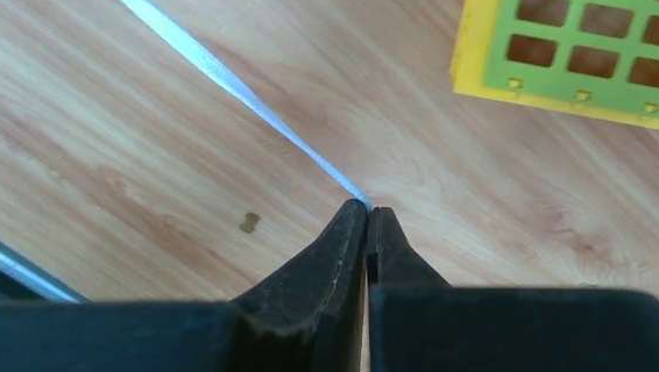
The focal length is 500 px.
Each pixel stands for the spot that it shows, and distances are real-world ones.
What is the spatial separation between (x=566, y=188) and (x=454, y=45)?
0.275 feet

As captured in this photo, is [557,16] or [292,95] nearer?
[557,16]

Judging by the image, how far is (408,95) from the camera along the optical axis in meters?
0.21

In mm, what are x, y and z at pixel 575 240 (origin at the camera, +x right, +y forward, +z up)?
(117, 227, -26)

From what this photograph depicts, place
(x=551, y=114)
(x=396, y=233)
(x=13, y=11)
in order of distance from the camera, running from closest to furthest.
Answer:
(x=396, y=233) → (x=551, y=114) → (x=13, y=11)

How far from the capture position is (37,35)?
232mm

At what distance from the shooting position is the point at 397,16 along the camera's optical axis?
0.655ft

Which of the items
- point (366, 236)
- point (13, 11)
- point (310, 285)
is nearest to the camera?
point (310, 285)

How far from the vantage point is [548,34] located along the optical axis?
0.527ft

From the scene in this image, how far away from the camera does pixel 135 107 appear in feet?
0.78

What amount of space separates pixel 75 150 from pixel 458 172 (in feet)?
0.60

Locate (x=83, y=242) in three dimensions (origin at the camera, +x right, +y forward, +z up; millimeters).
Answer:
(-126, 277, -29)

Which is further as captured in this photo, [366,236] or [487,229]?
[487,229]

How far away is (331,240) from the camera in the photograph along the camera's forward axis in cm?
11.6

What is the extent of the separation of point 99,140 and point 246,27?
0.306 ft

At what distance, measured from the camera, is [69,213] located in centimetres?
27.1

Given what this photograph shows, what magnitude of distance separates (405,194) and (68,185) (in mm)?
167

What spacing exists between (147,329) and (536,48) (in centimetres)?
16.3

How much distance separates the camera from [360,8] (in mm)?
201

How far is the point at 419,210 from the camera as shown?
0.23 meters

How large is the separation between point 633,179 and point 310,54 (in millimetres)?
155

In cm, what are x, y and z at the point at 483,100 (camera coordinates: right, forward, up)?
(6.7, 20.8, 3.7)

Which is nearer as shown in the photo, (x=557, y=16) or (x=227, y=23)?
(x=557, y=16)
